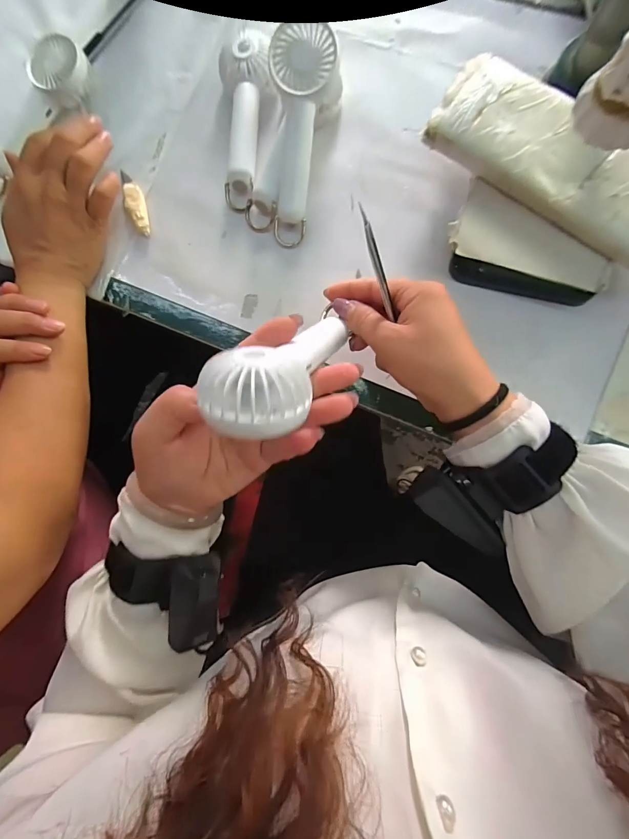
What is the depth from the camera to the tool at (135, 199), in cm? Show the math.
Edge pixels: (128, 175), (141, 236)
Real span across the line of sight ≈ 6.0 cm
Span in the image = √((141 - 128)² + (236 - 175)²) = 62 px
Focal length ≈ 390 px
Depth = focal length · real span / span in the image = 390 · 6.0 / 62 = 37.7 cm
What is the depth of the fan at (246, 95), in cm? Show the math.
Edge pixels: (238, 32), (246, 209)
Real span across the line of sight ≈ 16.4 cm
Span in the image = √((246 - 238)² + (209 - 32)²) = 177 px
Depth = focal length · real span / span in the image = 390 · 16.4 / 177 = 36.1 cm
